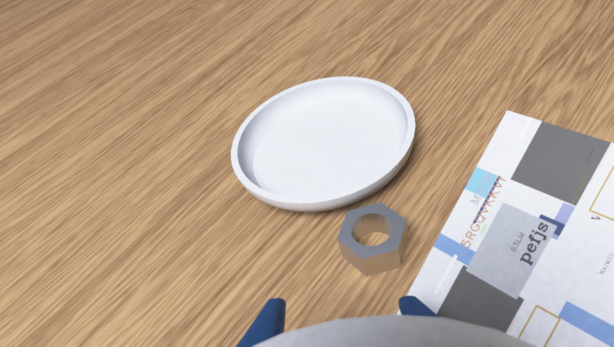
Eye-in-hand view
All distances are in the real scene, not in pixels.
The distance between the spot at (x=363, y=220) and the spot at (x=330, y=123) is 3.1 in.
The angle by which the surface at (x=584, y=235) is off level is 31 degrees.
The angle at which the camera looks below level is 44 degrees.
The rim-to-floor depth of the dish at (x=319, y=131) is 0.5 in.
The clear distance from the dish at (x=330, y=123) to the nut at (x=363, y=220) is 0.3 in.
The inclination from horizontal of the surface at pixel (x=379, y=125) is 0 degrees.
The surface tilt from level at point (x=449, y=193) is 0 degrees.
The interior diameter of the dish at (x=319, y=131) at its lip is 3.6 in.
